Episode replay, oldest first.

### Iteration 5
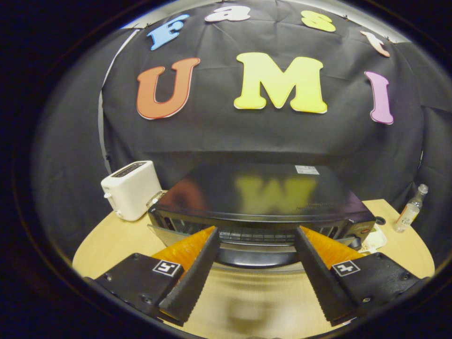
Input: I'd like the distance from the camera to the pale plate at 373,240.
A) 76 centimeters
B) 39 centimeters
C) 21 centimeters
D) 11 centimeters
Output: C
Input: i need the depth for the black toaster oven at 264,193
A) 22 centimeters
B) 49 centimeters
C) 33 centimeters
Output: A
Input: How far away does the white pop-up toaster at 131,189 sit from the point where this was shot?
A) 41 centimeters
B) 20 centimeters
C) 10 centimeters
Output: A
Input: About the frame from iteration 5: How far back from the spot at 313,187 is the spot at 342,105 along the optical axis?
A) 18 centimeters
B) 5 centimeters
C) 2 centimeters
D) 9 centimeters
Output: A

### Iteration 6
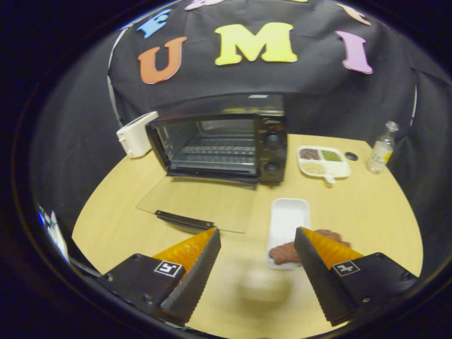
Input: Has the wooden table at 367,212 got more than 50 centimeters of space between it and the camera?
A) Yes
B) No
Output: B
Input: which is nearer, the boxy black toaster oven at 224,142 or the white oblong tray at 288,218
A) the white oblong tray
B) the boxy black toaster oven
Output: A
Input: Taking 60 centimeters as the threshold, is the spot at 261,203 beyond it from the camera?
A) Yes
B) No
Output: B
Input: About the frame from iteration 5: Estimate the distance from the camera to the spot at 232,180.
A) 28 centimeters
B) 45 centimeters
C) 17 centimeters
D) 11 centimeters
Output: A

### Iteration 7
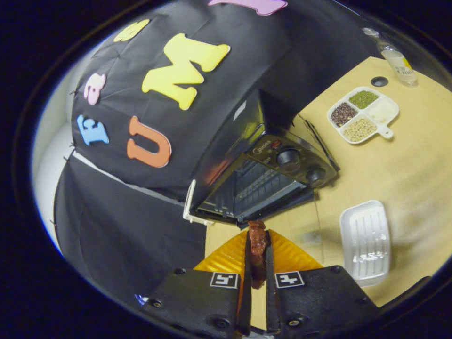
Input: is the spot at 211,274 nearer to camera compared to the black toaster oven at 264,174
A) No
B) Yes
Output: B
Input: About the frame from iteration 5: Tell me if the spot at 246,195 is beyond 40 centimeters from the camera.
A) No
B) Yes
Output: A

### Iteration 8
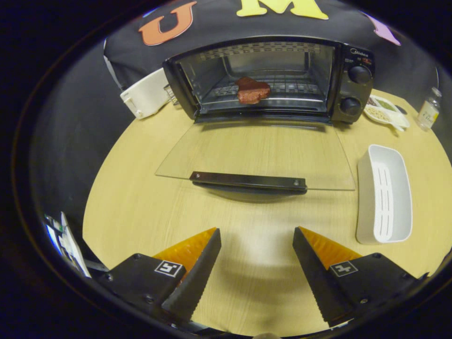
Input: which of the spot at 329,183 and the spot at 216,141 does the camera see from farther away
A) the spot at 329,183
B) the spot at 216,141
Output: B
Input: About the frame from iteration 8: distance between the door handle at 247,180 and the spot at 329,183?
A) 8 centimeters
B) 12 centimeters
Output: B
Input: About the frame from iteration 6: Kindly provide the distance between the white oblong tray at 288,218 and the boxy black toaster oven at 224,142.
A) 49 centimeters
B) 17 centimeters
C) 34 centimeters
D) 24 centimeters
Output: C
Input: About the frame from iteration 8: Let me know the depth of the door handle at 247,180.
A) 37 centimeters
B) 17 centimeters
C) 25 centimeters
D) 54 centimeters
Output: B
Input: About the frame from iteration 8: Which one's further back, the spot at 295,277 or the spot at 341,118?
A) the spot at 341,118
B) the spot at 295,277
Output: A
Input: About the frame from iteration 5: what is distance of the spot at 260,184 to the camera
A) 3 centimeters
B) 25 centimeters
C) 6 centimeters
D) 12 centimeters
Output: B
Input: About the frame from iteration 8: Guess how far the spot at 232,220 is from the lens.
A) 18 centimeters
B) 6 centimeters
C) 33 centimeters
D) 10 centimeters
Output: A
